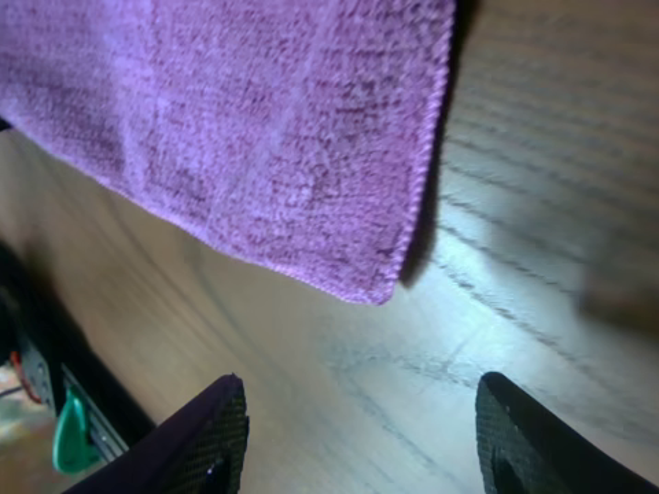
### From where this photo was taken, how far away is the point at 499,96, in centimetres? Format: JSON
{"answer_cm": 10.3}

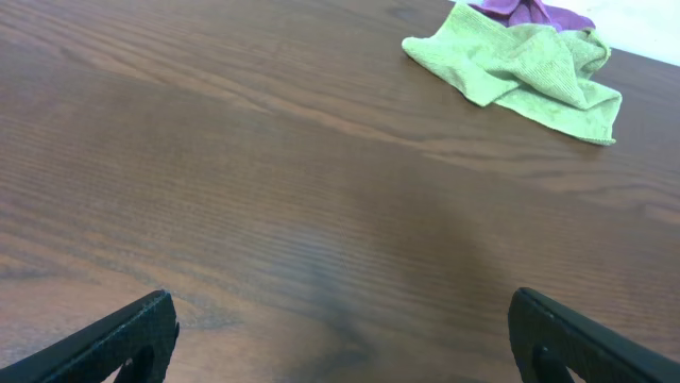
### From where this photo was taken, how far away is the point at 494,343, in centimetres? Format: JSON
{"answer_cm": 22.9}

